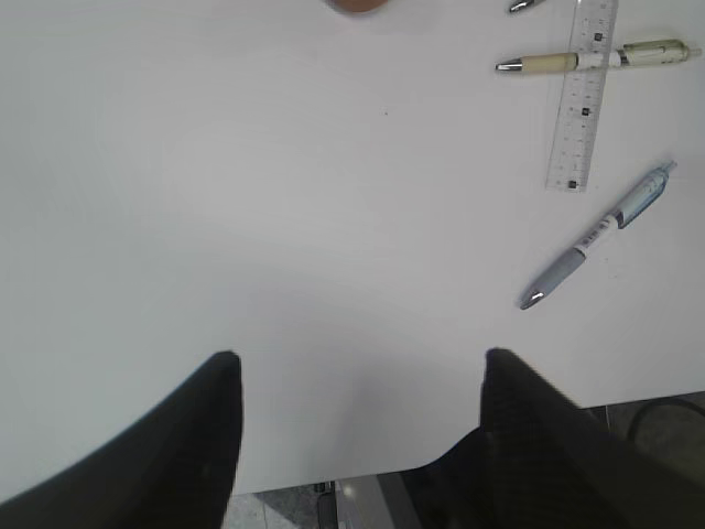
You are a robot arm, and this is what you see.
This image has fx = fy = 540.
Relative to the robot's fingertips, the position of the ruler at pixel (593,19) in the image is higher.
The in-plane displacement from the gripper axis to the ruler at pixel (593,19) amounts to 0.161 m right and 0.084 m up.
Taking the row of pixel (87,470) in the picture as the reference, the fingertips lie above it.
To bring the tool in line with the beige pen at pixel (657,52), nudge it right.
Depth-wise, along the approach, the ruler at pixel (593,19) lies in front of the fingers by 0.308 m.
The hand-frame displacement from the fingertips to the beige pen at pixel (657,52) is 0.204 m right, 0.063 m up and 0.300 m forward.
